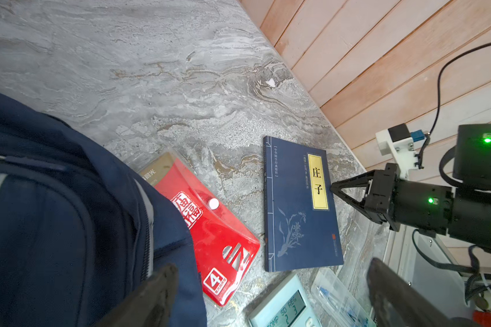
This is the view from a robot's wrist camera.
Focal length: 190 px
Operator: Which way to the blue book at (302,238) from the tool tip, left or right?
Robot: right
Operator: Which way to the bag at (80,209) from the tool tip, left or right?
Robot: left
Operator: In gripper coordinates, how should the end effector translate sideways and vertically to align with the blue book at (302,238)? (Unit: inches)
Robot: right: 2.0 / down: 5.7
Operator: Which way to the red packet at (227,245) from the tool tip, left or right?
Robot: left
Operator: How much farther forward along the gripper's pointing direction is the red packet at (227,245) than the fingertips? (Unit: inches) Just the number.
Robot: 4.2
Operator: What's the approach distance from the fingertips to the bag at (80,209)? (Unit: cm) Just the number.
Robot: 5.4
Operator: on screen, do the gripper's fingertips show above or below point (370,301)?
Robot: above
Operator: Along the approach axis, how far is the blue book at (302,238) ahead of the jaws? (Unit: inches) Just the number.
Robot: 5.9
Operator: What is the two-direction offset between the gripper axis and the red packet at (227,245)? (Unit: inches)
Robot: left: 2.0 / down: 4.3
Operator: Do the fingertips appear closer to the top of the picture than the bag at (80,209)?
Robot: no
